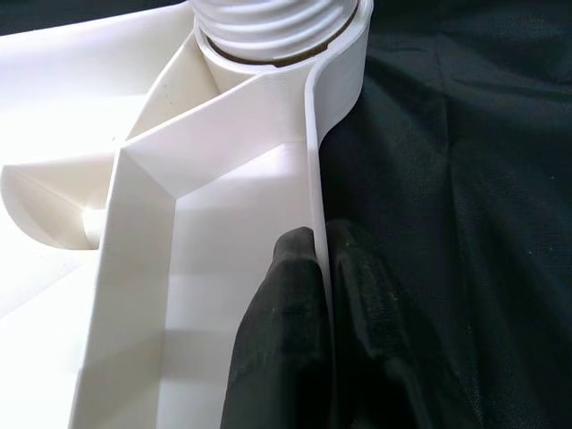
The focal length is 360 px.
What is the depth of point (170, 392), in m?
0.117
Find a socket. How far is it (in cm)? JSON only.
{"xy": [276, 35], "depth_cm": 9.9}
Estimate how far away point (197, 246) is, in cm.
13.9
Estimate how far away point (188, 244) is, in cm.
14.0
